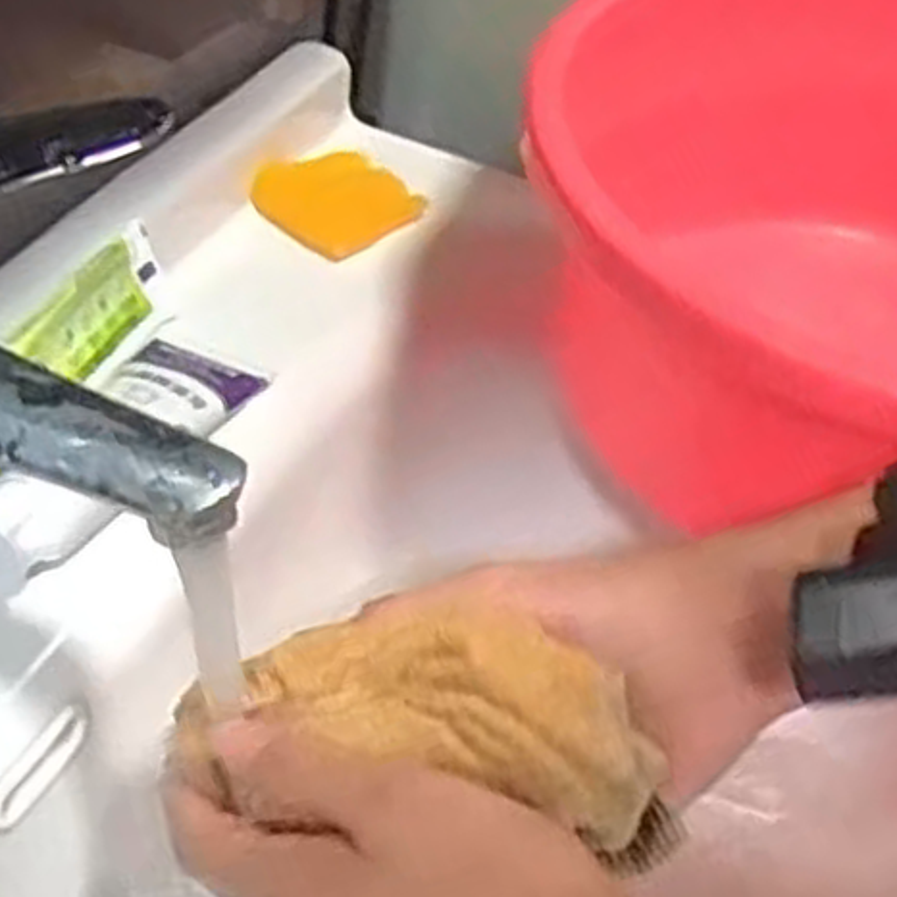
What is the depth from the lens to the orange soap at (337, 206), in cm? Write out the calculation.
Opposite edges: (250, 201), (426, 201)
True size parallel to the image plane ~ 8.4 cm
Apparent size = 426 - 250 = 176 px
Focal length ~ 1380 px
Depth = focal length * true size / apparent size = 1380 * 8.4 / 176 = 65.9 cm
